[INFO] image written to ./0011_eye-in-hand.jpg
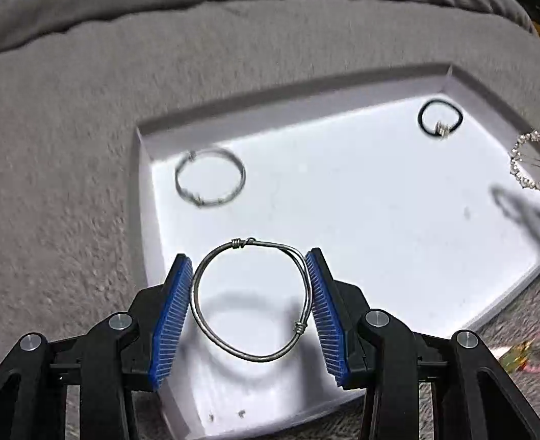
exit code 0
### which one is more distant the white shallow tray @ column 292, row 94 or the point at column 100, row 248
It's the white shallow tray @ column 292, row 94.

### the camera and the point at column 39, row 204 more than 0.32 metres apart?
nope

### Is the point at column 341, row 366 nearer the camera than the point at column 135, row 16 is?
yep

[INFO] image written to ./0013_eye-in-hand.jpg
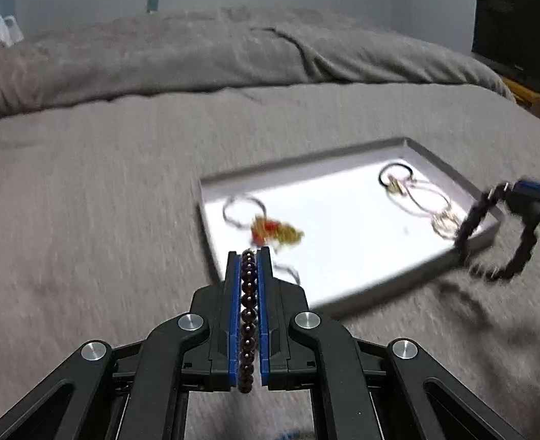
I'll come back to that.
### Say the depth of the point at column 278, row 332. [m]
Roughly 0.081 metres from the viewpoint.

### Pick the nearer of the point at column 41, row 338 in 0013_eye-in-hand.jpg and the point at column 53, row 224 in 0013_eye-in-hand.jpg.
Closer: the point at column 41, row 338 in 0013_eye-in-hand.jpg

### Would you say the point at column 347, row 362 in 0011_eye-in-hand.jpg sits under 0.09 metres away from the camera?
yep

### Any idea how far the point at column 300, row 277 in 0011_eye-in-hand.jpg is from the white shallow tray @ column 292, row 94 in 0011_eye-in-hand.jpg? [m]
Best guess: 0.131 metres.

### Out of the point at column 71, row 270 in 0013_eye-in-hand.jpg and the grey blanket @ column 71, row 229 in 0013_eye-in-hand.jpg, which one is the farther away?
The grey blanket @ column 71, row 229 in 0013_eye-in-hand.jpg is further away.

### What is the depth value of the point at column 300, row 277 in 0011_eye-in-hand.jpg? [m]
Around 0.161 metres.

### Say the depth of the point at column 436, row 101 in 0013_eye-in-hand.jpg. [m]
Close to 0.627 metres.

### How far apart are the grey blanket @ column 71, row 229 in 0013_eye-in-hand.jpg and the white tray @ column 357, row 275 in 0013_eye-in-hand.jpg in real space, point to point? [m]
approx 0.303 metres

